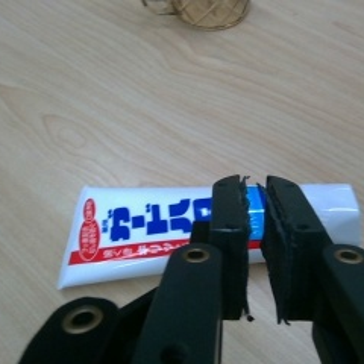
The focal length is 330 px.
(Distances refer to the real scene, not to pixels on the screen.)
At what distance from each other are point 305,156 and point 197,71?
0.366ft

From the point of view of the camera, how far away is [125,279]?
184 millimetres

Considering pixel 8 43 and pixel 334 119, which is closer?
pixel 334 119

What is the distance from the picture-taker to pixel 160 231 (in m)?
0.171

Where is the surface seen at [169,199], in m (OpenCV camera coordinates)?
(-0.006, 0.009, 0.179)

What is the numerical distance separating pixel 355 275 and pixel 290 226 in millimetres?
18

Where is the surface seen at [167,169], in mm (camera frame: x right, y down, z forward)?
(-9, -8, 217)

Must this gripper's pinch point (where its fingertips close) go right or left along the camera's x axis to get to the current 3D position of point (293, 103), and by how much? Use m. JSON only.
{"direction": "right", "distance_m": 0.058}

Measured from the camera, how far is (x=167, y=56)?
0.275 meters

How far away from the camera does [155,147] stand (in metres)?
0.228

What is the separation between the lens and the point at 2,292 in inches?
7.48

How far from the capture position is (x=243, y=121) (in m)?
0.230

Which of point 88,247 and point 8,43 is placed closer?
point 88,247

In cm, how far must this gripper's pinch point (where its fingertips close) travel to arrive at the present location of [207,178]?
10.0

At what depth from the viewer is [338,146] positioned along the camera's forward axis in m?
0.209

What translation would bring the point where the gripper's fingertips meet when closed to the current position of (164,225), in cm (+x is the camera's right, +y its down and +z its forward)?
(-3.2, 1.6, 6.2)

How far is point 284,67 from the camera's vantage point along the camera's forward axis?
0.833 feet

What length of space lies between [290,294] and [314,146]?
0.161m

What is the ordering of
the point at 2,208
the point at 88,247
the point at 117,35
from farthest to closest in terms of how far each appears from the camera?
the point at 117,35 → the point at 2,208 → the point at 88,247

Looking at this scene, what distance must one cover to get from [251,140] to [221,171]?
0.032 m

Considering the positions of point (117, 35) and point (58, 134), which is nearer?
point (58, 134)

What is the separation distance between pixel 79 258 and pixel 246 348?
0.313ft

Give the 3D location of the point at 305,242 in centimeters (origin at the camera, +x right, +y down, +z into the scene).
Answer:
(2.8, 1.4, 7.1)

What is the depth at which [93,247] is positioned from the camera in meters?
0.178

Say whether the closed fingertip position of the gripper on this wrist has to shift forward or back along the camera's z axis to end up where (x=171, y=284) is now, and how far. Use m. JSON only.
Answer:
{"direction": "back", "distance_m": 0.048}

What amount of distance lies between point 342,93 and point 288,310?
0.685 ft

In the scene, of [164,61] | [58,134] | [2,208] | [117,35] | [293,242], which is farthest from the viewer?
[117,35]
